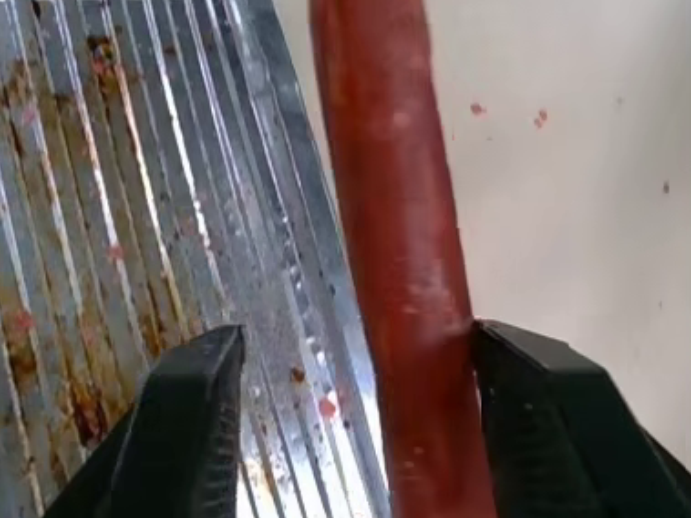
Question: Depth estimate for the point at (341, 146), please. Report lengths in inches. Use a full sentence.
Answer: In this image, the depth of the point at (341, 146) is roughly 4.1 in.

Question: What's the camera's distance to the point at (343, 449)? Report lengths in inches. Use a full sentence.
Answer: Measured from the camera, the point at (343, 449) is 7.8 in away.

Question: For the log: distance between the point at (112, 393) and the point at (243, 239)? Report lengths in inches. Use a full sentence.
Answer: The vector from the point at (112, 393) to the point at (243, 239) has a length of 2.2 in.

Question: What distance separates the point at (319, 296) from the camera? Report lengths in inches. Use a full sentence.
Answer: The point at (319, 296) sits 8.2 in from the camera.

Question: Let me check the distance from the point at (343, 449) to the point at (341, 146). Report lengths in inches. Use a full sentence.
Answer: As the crow flies, the point at (343, 449) to the point at (341, 146) is 4.6 in.

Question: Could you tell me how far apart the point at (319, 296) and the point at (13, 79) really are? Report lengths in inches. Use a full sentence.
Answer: The distance separating the point at (319, 296) and the point at (13, 79) is roughly 4.0 in.

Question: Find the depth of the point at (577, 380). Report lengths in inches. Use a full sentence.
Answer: The photo places the point at (577, 380) at a depth of 2.9 in.

